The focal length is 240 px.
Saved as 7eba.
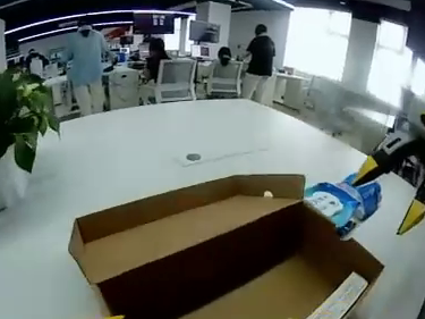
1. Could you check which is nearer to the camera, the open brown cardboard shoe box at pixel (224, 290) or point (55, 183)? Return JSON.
{"answer": "open brown cardboard shoe box at pixel (224, 290)"}
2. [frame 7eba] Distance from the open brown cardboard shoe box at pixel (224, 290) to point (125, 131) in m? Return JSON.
{"answer_m": 0.64}
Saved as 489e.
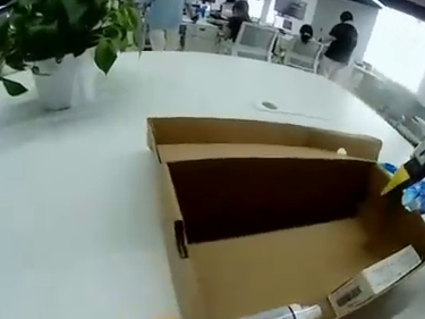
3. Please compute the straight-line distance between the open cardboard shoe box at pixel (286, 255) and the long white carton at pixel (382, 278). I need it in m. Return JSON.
{"answer_m": 0.11}
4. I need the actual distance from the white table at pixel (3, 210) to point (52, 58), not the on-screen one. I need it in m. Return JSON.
{"answer_m": 0.28}
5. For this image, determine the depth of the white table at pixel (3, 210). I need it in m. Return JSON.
{"answer_m": 0.22}
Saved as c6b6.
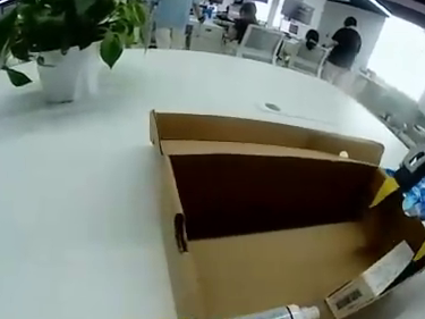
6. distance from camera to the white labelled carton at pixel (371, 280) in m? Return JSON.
{"answer_m": 0.16}
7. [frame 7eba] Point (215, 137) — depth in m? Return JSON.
{"answer_m": 0.75}
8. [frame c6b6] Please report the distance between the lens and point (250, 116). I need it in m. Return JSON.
{"answer_m": 0.51}
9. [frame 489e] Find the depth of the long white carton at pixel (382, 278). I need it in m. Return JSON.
{"answer_m": 0.16}
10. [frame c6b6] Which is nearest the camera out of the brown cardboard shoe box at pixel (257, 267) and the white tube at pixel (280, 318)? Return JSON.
{"answer": "white tube"}
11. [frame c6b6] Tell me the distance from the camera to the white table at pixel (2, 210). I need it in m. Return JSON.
{"answer_m": 0.21}
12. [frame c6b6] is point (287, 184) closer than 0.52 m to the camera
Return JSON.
{"answer": true}
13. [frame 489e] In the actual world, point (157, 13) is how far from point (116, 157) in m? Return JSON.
{"answer_m": 2.57}
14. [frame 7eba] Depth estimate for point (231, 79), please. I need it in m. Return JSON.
{"answer_m": 3.33}
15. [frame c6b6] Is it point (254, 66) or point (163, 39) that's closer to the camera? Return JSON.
{"answer": "point (254, 66)"}
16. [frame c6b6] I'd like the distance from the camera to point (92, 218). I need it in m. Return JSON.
{"answer_m": 0.23}
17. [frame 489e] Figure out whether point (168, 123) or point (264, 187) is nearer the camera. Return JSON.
{"answer": "point (264, 187)"}
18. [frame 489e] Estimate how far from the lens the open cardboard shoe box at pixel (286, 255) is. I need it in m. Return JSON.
{"answer_m": 0.24}
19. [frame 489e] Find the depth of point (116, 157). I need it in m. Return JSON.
{"answer_m": 0.33}
